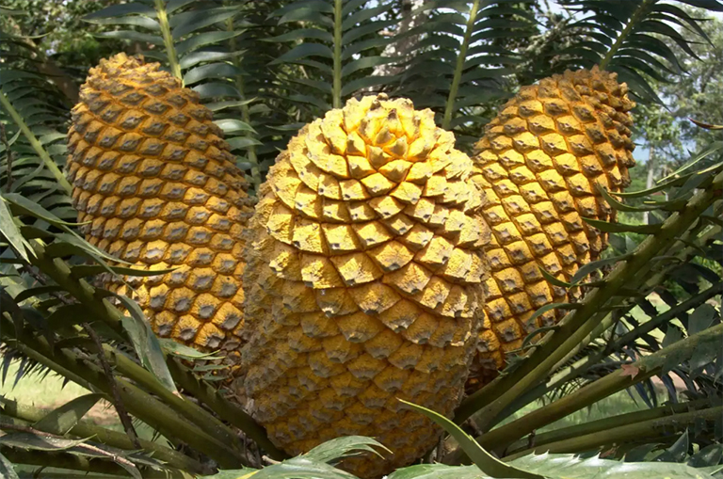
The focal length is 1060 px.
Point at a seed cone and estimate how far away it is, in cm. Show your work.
Location: (363, 282)
Edge pixels: (346, 466), (386, 99)
Size in pixels = sqrt((386 - 346)**2 + (466 - 99)**2) = 369 px
Real size ~ 33.1 cm
Distance from the camera = focal length * real size / size in pixels = 1060 * 33.1 / 369 = 95.1 cm
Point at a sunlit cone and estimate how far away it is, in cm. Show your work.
Location: (547, 197)
Edge pixels: (479, 386), (595, 67)
Size in pixels = sqrt((595 - 479)**2 + (386 - 67)**2) = 339 px
Real size ~ 36.0 cm
Distance from the camera = focal length * real size / size in pixels = 1060 * 36.0 / 339 = 112.6 cm
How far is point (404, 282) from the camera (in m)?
0.928
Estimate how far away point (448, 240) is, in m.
0.944
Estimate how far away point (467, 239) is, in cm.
94.9
